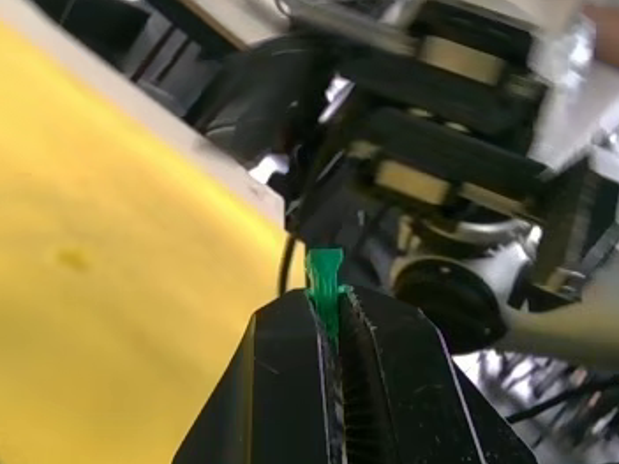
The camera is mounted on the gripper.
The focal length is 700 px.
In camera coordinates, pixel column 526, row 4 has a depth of 20.4 cm.
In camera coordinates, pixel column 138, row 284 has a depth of 36.5 cm.
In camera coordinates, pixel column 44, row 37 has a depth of 58.0 cm.
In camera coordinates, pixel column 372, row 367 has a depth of 7.4 cm.
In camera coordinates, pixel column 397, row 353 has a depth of 7.5 cm.
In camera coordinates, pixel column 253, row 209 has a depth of 58.5 cm.
